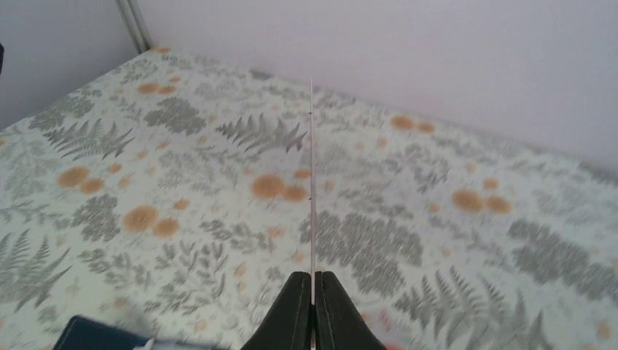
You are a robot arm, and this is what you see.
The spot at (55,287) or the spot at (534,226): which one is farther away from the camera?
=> spot at (534,226)
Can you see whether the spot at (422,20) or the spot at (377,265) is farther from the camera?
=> spot at (422,20)
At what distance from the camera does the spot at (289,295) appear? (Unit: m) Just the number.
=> 0.076
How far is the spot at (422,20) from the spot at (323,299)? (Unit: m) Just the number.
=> 0.484
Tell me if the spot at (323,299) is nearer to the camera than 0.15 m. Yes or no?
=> yes
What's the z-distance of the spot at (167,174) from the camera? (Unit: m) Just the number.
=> 0.462
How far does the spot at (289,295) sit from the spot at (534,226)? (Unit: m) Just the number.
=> 0.444
